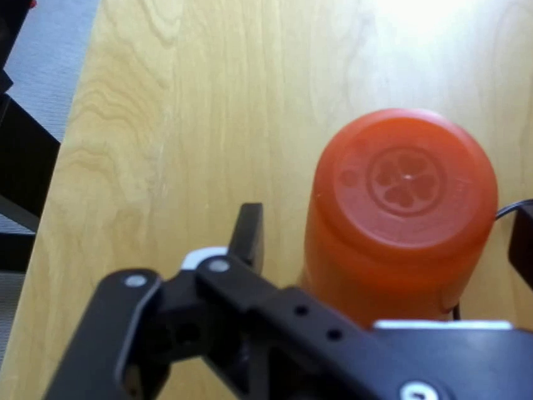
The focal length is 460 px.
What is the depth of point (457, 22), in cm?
31.1
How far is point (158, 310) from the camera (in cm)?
10.4
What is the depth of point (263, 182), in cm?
27.3
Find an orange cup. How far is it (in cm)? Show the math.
Pixel: (404, 194)
Opposite edges: (309, 202), (487, 236)
Span in the image = √((487 - 309)² + (236 - 202)²) = 181 px
True span ≈ 5.3 cm
Depth = focal length · true span / span in the image = 460 · 5.3 / 181 = 13.5 cm
